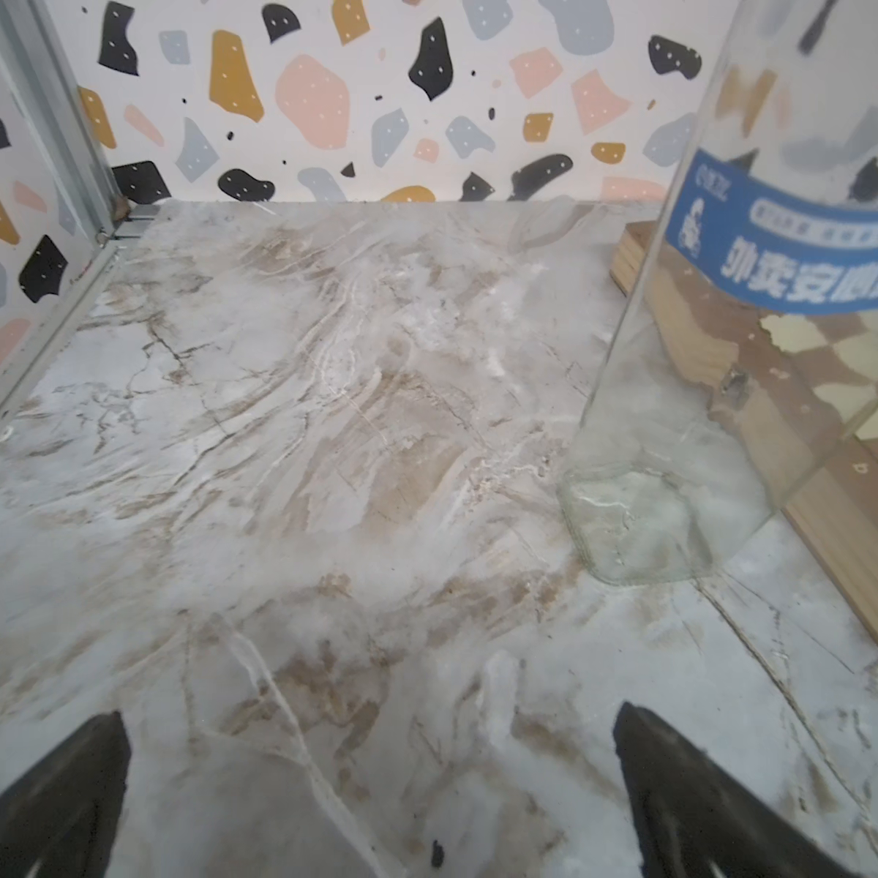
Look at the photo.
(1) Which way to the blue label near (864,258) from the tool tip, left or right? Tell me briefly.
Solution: Should be right.
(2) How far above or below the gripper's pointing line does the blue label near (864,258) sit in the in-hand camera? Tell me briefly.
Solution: About 7.8 cm up.
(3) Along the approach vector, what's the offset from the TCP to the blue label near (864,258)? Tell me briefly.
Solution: Approx. 3.6 cm.
